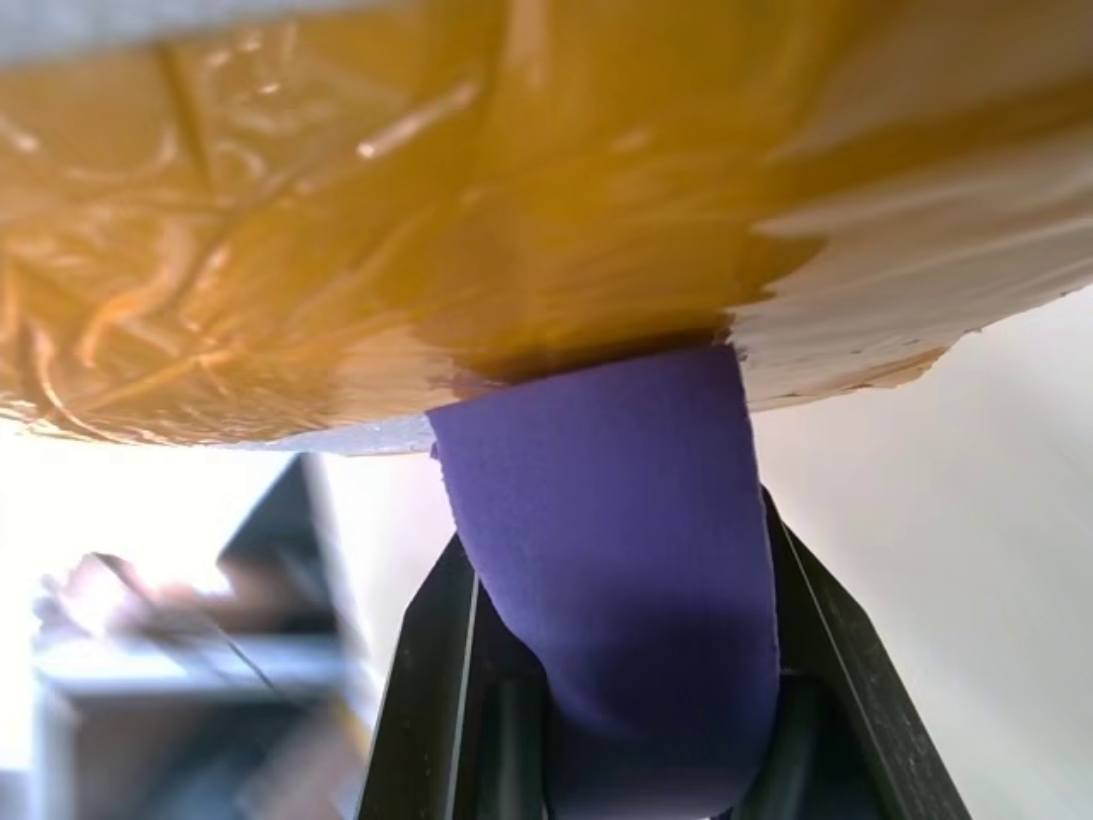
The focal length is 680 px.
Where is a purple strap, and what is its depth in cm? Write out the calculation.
Position in the image: (596, 564)
Edges: (503, 623), (772, 566)
Apparent size = √((772 - 503)² + (623 - 566)²) = 275 px
True size ≈ 2.4 cm
Distance = focal length × true size / apparent size = 680 × 2.4 / 275 = 5.9 cm
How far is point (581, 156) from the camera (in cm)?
3.9
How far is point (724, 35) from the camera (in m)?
0.034
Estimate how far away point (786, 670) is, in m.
0.061
